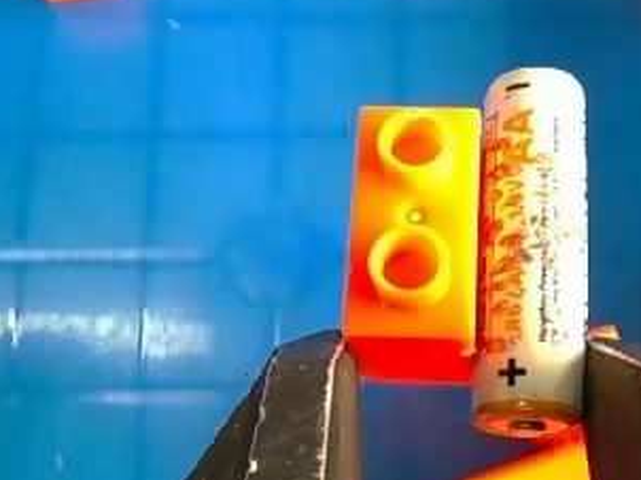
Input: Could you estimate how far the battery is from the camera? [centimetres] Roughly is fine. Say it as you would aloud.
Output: Eleven centimetres
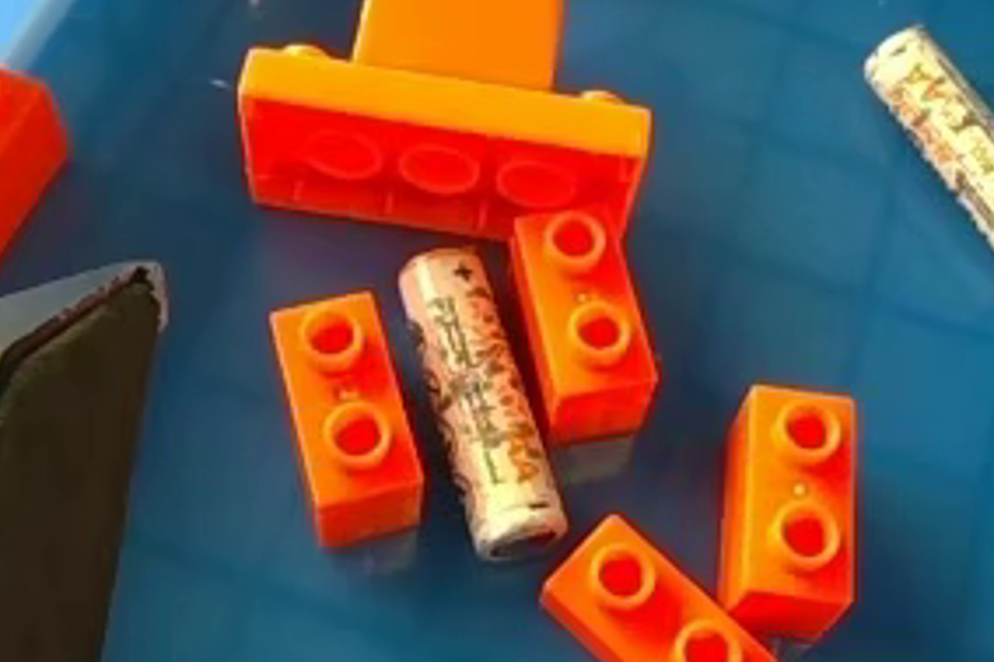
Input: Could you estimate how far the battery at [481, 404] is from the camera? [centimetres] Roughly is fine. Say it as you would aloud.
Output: Nineteen centimetres
